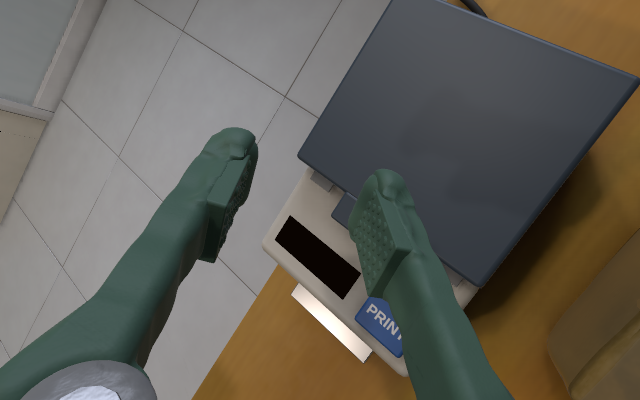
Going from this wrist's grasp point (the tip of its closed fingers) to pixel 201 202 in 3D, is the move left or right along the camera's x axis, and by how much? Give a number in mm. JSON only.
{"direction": "left", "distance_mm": 25}

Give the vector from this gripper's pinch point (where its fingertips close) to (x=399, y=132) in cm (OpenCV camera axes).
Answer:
(4.7, -3.1, 5.9)

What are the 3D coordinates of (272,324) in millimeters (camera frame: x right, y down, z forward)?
(-44, 115, 341)

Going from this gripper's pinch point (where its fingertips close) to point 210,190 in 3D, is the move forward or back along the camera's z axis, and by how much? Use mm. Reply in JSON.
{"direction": "back", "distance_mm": 37}

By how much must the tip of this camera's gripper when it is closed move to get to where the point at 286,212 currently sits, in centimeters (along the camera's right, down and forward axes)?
(-1.7, 1.3, 10.6)

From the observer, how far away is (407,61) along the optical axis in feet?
0.644

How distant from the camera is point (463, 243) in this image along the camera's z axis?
17.7 cm

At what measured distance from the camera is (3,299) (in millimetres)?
1916

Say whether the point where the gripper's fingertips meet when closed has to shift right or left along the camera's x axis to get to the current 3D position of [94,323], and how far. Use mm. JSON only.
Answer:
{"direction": "left", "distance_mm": 32}

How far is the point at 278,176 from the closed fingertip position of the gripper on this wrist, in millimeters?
1117

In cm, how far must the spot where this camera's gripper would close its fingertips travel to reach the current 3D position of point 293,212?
10.6

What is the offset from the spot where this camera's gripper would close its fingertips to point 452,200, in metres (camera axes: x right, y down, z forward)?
(0.070, 0.005, 0.045)

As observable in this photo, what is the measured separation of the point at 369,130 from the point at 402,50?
1.79 inches

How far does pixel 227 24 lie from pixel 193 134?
43.4 centimetres

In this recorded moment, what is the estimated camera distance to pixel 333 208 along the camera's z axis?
228 millimetres

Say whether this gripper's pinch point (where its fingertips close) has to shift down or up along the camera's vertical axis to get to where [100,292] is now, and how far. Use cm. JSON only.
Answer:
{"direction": "down", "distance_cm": 2.2}

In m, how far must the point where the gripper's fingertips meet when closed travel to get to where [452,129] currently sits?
0.090

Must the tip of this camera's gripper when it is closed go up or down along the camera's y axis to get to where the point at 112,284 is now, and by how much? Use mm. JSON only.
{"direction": "down", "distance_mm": 21}

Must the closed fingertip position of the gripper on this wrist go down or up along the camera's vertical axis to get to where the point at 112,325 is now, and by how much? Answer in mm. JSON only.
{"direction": "down", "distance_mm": 26}

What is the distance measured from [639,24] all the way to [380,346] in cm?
26.4
